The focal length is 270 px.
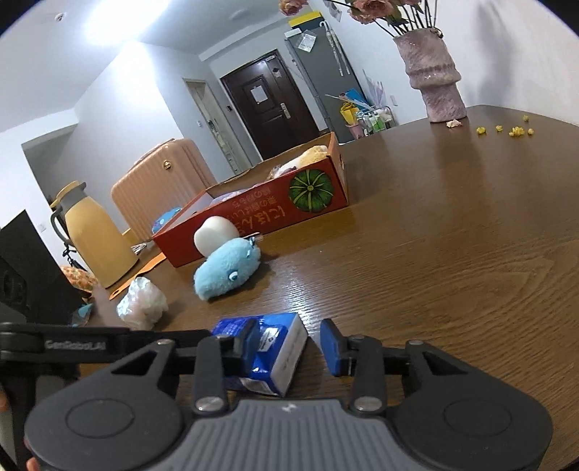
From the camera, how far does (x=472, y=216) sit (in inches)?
8.16

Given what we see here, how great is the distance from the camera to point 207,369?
0.231 feet

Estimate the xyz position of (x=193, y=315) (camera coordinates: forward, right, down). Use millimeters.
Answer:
(292, -112, 61)

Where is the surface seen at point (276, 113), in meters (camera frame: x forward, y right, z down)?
(4.307, -0.255, -2.662)

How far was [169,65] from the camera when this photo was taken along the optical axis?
8.529 feet

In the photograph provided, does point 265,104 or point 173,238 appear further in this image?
point 265,104

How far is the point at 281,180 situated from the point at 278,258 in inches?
4.06

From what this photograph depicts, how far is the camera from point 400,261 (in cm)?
21.1

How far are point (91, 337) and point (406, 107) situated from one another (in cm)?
186.4

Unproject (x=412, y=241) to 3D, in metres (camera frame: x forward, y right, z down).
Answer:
(0.224, 0.109, -0.019)

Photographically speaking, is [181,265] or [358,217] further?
[181,265]

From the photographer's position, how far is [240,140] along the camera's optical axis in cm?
422.8

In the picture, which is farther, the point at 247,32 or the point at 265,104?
the point at 265,104

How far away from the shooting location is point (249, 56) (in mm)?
3711

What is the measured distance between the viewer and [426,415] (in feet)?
0.155

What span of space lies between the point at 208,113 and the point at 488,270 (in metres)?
4.216

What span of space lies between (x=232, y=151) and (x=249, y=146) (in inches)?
31.53

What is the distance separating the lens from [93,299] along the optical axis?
64.6 centimetres

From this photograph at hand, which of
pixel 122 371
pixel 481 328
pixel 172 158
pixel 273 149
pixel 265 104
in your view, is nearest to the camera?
pixel 122 371

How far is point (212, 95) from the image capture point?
12.054 ft

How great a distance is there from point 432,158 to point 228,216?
0.323 m

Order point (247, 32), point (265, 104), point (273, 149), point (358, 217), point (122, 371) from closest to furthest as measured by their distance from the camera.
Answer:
point (122, 371) < point (358, 217) < point (247, 32) < point (265, 104) < point (273, 149)

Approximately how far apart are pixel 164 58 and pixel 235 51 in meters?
1.707
